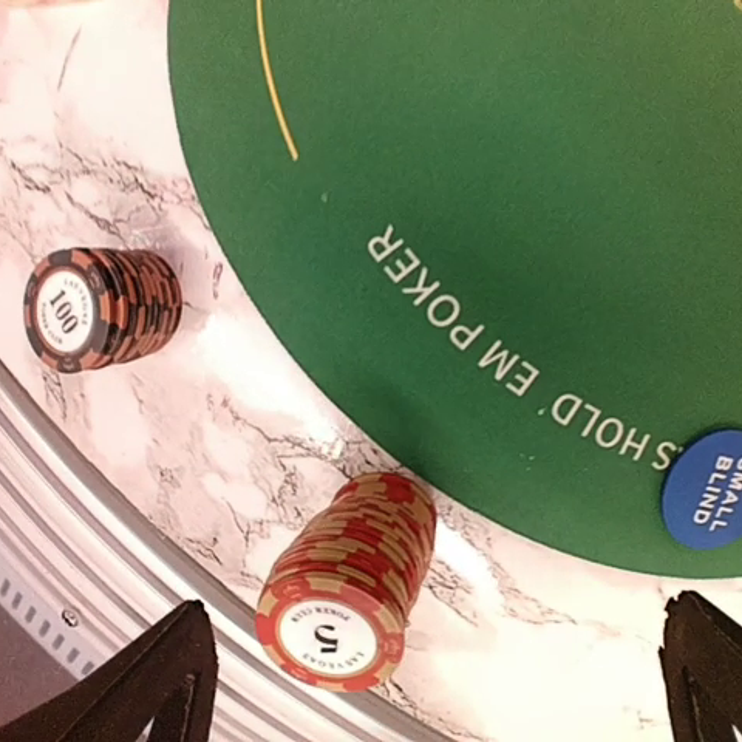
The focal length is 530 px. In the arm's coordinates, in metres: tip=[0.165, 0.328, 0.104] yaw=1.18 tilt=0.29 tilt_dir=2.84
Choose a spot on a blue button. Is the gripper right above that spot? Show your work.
Blue button: pixel (716, 487)
Spot straight below the gripper: (445, 476)
Error right in the image: about 0.101 m
Error up in the image: about -0.007 m
Image right, in the arm's axes = (cos(yaw), sin(yaw)) = (cos(1.18), sin(1.18)) = (0.381, 0.925)
Image up, in the arm's axes = (-sin(yaw), cos(yaw)) = (-0.925, 0.381)
Move = error right * image right + error up * image up = 0.101 * (0.381, 0.925) + (-0.007) * (-0.925, 0.381) = (0.045, 0.091) m
Goal = tip + move = (0.165, 0.328) + (0.045, 0.091) = (0.210, 0.419) m
Distance to move = sqrt(0.045^2 + 0.091^2) = 0.102 m
Lined up (within 0.02 m)? 0.102 >= 0.02, so no
